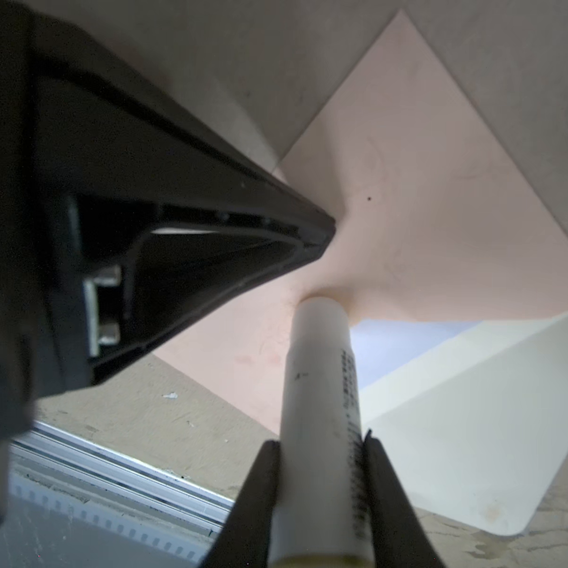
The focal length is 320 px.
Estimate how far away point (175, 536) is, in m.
0.276
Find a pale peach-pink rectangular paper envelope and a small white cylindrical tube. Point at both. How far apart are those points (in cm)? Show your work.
Pale peach-pink rectangular paper envelope: pixel (449, 245), depth ≈ 11.2 cm
Small white cylindrical tube: pixel (320, 517), depth ≈ 7.0 cm
Gap across the image ≈ 7.5 cm
Depth gap = 11.2 − 7.0 = 4.2 cm
Total distance = √(gap across the image² + depth gap²) = √(7.5² + 4.2²) = 8.6 cm
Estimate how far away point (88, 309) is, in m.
0.061
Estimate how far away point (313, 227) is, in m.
0.097
